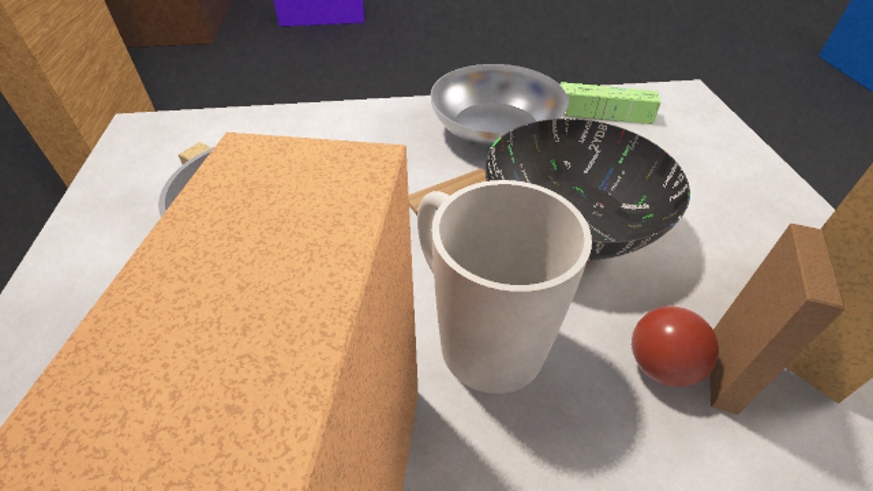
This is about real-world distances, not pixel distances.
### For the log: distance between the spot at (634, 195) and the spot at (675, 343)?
5.8 in

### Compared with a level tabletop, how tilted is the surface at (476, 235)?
87 deg

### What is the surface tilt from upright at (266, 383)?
90 deg

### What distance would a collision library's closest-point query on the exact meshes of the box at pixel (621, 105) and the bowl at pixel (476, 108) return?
0.4 in

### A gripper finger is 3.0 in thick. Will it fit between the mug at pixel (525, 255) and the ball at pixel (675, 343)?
no

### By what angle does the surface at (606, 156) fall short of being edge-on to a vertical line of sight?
32 deg

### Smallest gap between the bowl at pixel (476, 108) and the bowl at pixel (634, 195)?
0.4 in

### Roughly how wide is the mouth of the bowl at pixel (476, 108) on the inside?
4.6 in

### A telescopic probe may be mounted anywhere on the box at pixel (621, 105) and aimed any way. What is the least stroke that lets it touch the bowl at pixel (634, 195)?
3.5 in

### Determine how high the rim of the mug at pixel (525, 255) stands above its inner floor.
3.7 in

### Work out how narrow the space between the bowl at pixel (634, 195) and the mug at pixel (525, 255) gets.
0.9 in

